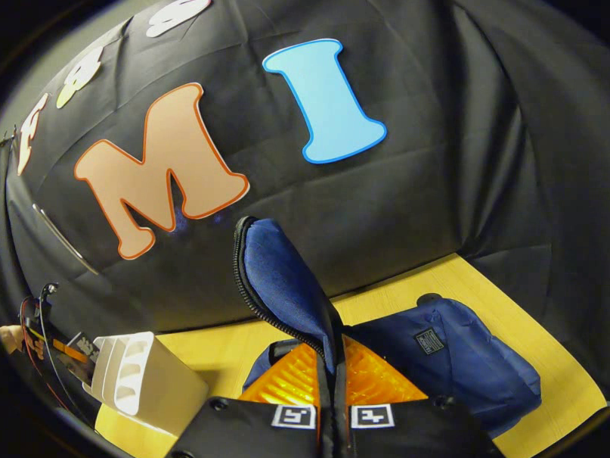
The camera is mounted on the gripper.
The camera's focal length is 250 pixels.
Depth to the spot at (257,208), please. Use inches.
About 17.8 inches from the camera.
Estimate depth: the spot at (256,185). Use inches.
Roughly 17.1 inches.
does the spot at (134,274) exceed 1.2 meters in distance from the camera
Nope.
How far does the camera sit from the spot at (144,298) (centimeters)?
That's 55.6 centimeters.
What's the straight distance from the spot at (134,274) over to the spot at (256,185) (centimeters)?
43.0 centimeters or so.
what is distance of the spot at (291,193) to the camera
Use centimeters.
Around 44.2 centimeters.
